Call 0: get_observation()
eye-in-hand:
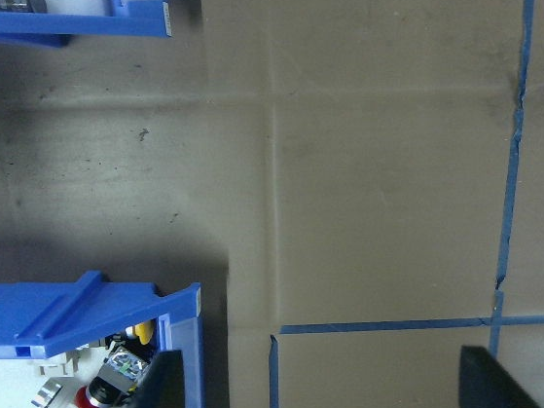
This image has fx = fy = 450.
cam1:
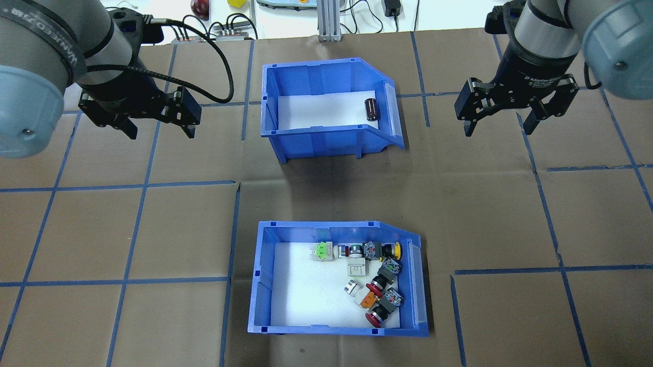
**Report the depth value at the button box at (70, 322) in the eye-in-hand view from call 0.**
14.7 inches.

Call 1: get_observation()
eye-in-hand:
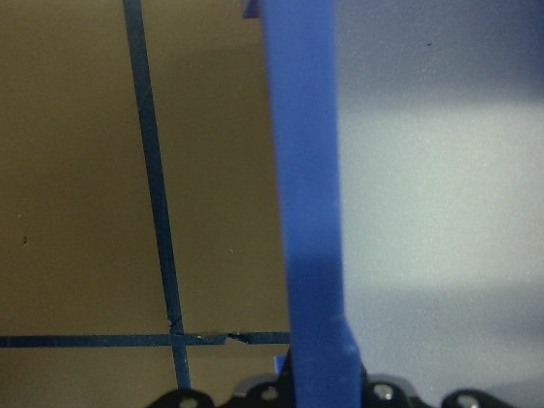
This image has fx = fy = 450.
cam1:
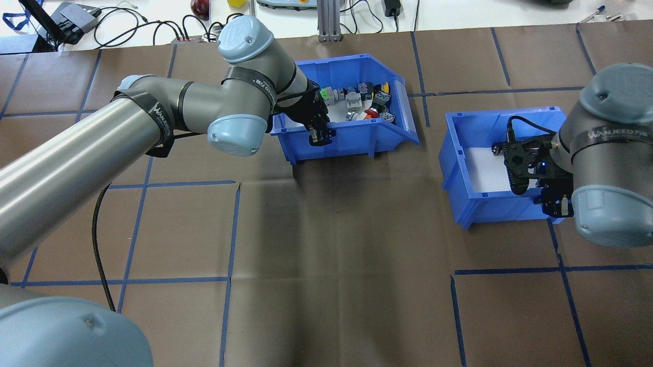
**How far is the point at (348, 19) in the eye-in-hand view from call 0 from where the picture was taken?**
15.6 inches.

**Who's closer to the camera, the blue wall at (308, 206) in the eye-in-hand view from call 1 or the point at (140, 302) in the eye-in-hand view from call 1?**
The blue wall at (308, 206) in the eye-in-hand view from call 1.

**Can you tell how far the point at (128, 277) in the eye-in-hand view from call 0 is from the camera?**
18.2 inches.

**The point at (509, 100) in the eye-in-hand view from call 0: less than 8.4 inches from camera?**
Nope.

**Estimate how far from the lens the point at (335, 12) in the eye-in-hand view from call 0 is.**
15.6 inches.

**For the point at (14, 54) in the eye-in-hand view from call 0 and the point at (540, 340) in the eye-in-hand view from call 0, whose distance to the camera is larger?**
The point at (540, 340) in the eye-in-hand view from call 0.

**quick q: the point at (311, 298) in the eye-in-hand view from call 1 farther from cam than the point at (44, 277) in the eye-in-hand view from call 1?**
Nope.

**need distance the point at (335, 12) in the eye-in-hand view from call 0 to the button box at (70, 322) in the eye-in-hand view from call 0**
13.7 inches.

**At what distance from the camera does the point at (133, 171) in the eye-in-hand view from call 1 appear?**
11.7 inches.

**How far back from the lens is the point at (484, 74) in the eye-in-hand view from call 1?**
10.1 inches.

